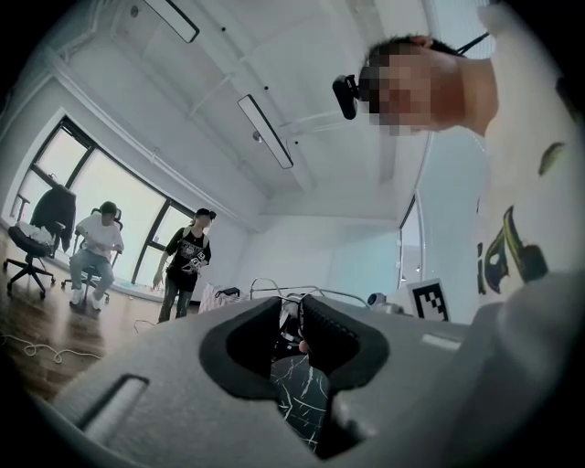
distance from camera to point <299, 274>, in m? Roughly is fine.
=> I'd estimate 2.7 metres.
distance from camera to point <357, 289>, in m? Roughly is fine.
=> I'd estimate 2.2 metres.
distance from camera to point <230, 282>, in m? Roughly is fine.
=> I'd estimate 3.2 metres.
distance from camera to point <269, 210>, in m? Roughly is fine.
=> I'd estimate 3.7 metres.
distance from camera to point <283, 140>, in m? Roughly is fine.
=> I'd estimate 2.3 metres.
